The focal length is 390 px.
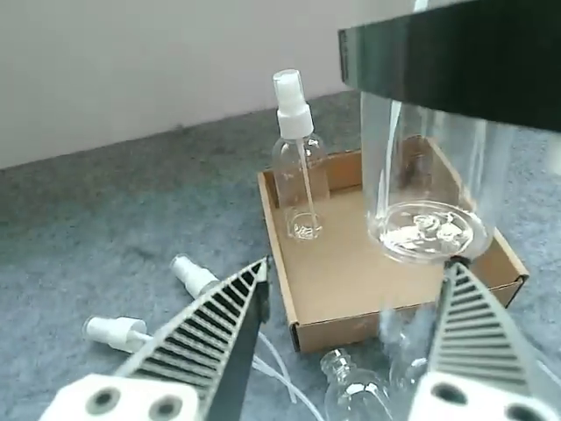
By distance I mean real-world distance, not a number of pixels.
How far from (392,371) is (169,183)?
27.9cm

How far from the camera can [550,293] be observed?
0.28 meters

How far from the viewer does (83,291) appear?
328mm

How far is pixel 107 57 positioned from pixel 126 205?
159 millimetres

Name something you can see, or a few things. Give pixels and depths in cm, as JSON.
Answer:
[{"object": "pale wall", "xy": [132, 61], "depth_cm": 42.5}]

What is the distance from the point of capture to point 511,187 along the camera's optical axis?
0.35m

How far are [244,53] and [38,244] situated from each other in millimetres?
288

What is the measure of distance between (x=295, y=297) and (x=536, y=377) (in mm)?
228

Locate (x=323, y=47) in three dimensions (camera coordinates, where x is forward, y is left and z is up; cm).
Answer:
(46.0, -5.1, 18.9)

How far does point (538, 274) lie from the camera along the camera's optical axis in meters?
0.29

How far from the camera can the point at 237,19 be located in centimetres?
42.0

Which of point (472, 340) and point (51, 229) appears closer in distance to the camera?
point (472, 340)

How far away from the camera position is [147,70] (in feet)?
1.43

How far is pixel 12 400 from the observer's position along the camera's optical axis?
27.0cm

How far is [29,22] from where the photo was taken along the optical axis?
378 mm

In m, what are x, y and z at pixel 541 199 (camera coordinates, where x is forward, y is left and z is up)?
(0.341, -0.225, 0.010)

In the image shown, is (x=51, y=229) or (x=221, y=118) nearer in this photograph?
(x=51, y=229)

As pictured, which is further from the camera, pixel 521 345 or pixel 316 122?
pixel 316 122
